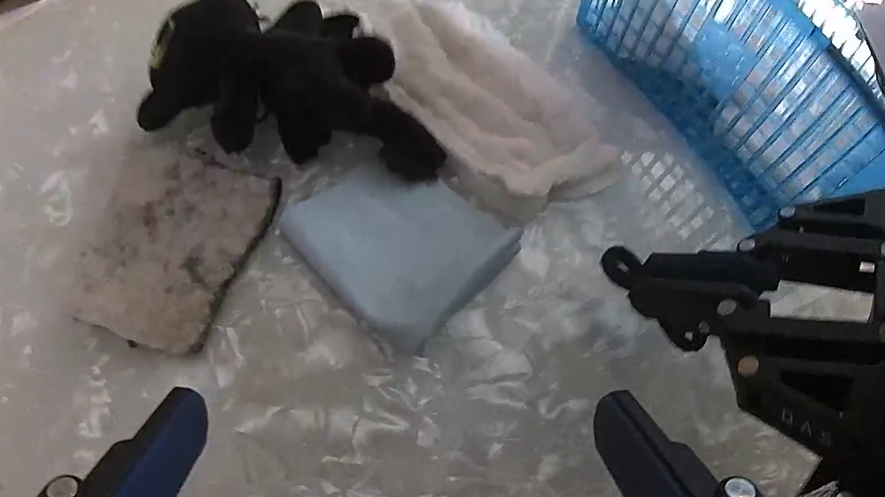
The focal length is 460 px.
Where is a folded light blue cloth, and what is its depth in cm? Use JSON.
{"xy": [399, 249], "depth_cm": 18.8}
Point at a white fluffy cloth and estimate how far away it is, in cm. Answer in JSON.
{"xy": [502, 116], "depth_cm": 20.8}
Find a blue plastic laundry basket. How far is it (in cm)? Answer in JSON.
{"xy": [726, 57], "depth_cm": 17.5}
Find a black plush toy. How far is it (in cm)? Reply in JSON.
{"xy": [285, 76], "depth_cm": 18.0}
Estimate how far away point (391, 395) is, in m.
0.170
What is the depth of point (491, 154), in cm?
20.5
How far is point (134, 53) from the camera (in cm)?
24.1
